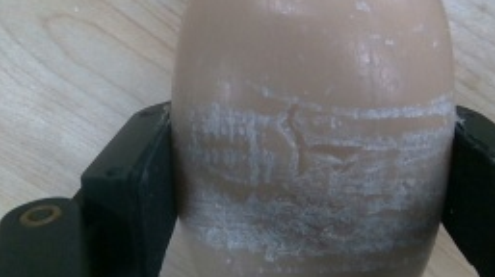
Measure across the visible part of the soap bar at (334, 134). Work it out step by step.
True size ~ 5.3 cm
Edge pixels: (174, 134), (451, 134)
Apparent size = 451 - 174 = 277 px
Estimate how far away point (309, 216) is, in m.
0.076
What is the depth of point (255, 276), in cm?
8.0
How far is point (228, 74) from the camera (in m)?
0.072
